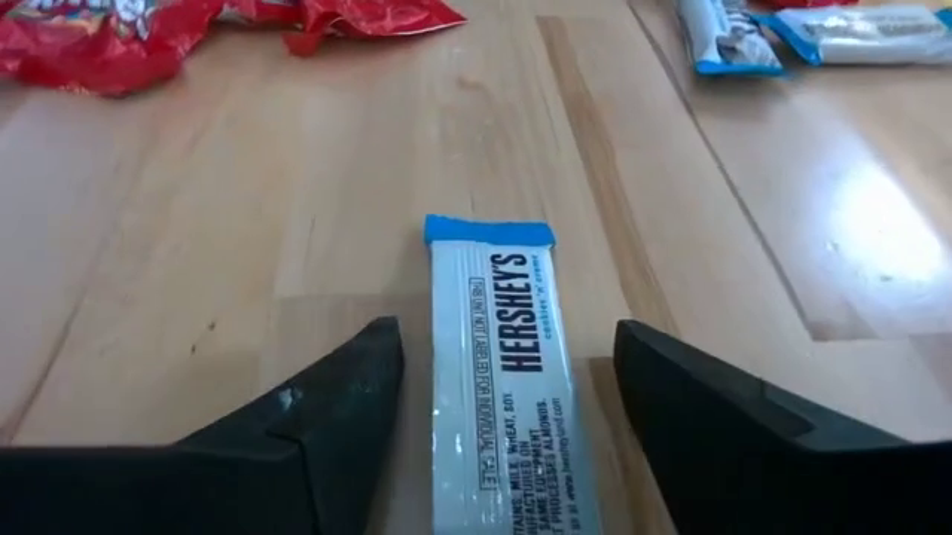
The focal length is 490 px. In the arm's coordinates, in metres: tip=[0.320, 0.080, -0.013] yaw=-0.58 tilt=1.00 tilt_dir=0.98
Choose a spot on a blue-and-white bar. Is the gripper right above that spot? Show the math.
Blue-and-white bar: at (500, 370)
Going straight down, the gripper lands at: (518, 346)
Gap right in the picture ≈ -0.003 m
Gap up in the picture ≈ -0.006 m
Picture right, in the arm's axes = (cos(yaw), sin(yaw)) = (cos(-0.58), sin(-0.58)) = (0.836, -0.548)
Picture up, in the arm's axes = (-sin(yaw), cos(yaw)) = (0.548, 0.836)
Move = gap right · picture right + gap up · picture up = -0.003 · (0.836, -0.548) + (-0.006) · (0.548, 0.836) = (-0.006, -0.003) m
Target = tip + move = (0.320, 0.080) + (-0.006, -0.003) = (0.314, 0.077) m
Length of the move = √((-0.006)² + (-0.003)²) = 0.007 m
Lined up (within 0.02 m)? 0.007 < 0.02, so yes
